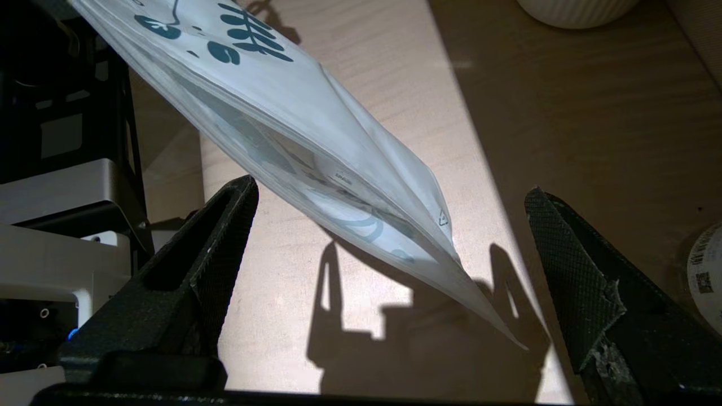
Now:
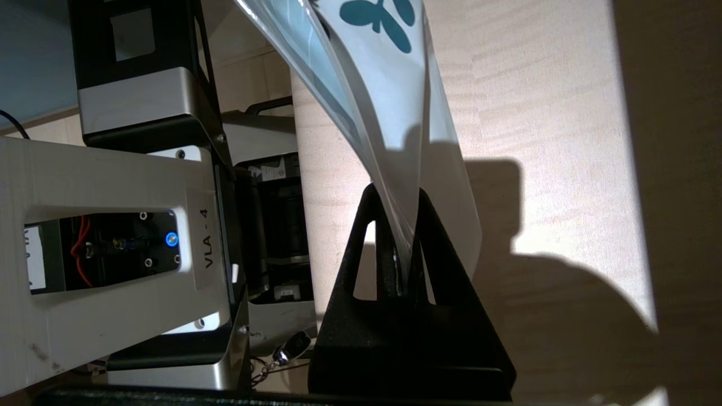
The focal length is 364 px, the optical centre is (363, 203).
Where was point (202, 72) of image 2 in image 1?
[129, 165]
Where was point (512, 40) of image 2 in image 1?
[382, 98]
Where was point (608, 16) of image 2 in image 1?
[451, 75]
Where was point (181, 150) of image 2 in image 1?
[98, 235]
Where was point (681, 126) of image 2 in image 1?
[523, 149]
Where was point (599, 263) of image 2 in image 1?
[485, 274]
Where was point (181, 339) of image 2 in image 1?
out of view
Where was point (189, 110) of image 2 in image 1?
[110, 197]
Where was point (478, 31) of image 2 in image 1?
[354, 94]
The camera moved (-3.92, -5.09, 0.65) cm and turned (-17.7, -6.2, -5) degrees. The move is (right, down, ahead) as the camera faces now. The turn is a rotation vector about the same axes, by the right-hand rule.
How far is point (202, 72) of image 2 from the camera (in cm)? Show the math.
Same point in image 1: (129, 165)
Lens distortion: small
Without the rotation = (129, 165) rotated by (17.7, 6.2, 5) degrees = (172, 30)
Shift in y = 30 - 72 = -42 px
Pixels from centre = 30 - 203 = -173 px
Depth = (focal length * move down - pixels from centre * move ahead) / shift = (364 * (-5.09) - (-173) * 0.65) / (-42) = (-1852.76 - (-112.45)) / (-42) = -1740.31 / (-42) = 41.4 cm
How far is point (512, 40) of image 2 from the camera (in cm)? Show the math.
Same point in image 1: (382, 98)
Lens distortion: small
Without the rotation = (382, 98) rotated by (17.7, 6.2, 5) degrees = (445, -39)
Shift in y = -39 - 40 = -79 px
Pixels from centre = -39 - 203 = -242 px
Depth = (focal length * move down - pixels from centre * move ahead) / shift = (364 * (-5.09) - (-242) * 0.65) / (-79) = (-1852.76 - (-157.3)) / (-79) = -1695.46 / (-79) = 21.5 cm
